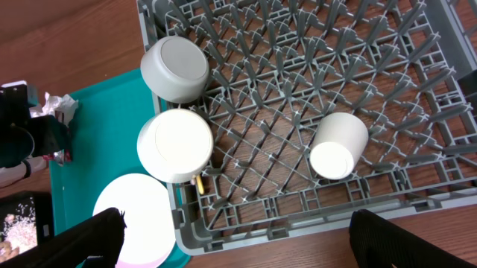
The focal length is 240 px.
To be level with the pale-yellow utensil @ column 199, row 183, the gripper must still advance 11 inches.
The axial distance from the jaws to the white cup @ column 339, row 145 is 8 inches.
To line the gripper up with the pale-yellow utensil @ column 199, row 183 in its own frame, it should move 3 inches to the left and 8 inches down.
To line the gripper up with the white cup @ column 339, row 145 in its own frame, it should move 5 inches to the right and 3 inches down.
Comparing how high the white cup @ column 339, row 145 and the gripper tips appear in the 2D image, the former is higher.
